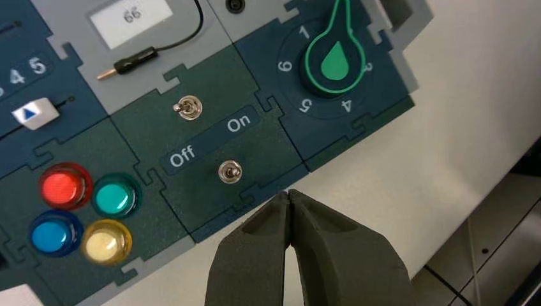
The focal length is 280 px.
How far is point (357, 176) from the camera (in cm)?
29.7
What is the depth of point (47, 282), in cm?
18.5
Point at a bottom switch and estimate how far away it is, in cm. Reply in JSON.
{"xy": [230, 171], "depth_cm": 19.5}
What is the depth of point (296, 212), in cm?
11.3
